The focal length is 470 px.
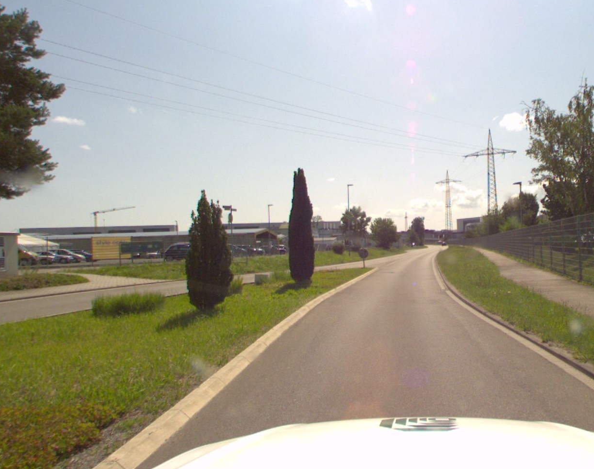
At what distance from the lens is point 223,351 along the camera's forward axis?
714 centimetres

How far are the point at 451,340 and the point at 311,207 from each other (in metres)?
11.3

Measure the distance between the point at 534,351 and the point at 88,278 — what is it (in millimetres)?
22186

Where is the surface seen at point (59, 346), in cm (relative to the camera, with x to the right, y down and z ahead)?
(-347, 171, 831)

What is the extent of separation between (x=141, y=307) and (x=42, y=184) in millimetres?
9940

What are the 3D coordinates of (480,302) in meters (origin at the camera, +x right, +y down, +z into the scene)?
(4.21, 1.56, 10.05)

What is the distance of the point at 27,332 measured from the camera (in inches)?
378

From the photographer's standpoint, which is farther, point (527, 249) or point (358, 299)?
point (527, 249)

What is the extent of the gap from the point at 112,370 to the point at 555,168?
24109 millimetres

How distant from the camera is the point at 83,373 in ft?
21.0

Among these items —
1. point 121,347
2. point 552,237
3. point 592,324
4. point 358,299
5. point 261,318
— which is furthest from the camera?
point 552,237

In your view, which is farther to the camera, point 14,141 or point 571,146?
point 571,146

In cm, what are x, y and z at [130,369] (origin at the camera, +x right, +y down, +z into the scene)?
(-183, 156, 608)

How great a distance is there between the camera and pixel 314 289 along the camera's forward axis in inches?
613

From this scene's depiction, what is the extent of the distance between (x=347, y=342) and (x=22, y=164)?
15.5m

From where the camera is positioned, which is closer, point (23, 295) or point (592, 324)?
point (592, 324)

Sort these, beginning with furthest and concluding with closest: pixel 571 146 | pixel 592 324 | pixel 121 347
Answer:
pixel 571 146, pixel 121 347, pixel 592 324

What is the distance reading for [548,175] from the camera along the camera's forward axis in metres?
24.1

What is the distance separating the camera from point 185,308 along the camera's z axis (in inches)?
485

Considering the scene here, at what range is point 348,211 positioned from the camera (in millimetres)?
67123

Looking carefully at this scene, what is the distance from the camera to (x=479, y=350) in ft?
19.7

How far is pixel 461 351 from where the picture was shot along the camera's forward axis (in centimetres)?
622

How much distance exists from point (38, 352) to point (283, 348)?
3.39m
